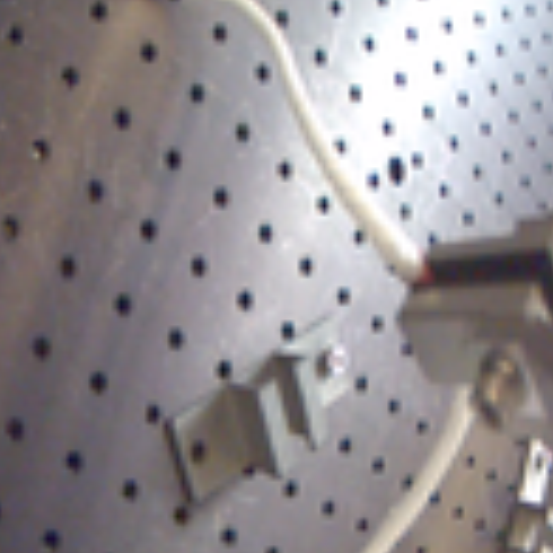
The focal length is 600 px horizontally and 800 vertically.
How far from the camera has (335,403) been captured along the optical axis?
0.925 feet

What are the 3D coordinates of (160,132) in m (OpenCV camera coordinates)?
(-0.047, -0.044, 0.234)

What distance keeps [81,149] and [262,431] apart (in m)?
0.11

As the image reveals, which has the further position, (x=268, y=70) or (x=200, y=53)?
(x=268, y=70)

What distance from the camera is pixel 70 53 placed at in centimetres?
21.3

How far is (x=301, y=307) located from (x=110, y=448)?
0.10m

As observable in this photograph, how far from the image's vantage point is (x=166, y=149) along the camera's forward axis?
0.24m

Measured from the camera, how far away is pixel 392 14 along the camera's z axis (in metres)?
0.31

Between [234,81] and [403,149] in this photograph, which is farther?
[403,149]

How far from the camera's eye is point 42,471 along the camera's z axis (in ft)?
0.67

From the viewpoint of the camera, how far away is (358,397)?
0.952 ft

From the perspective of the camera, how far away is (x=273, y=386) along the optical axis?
0.23 metres

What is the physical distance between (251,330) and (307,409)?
3.8cm

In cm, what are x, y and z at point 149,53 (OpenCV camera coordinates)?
(-5.4, -7.2, 24.3)

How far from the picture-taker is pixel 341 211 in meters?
0.28

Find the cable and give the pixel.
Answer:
[313,143]

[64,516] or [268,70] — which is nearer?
[64,516]

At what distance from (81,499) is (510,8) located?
0.35 metres
